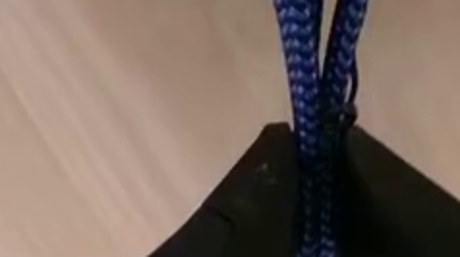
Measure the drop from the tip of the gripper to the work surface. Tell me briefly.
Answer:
I'd estimate 19 mm.
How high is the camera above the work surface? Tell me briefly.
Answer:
The camera is at 114 mm.
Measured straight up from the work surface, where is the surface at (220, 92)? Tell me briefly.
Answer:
It's 0 mm up.
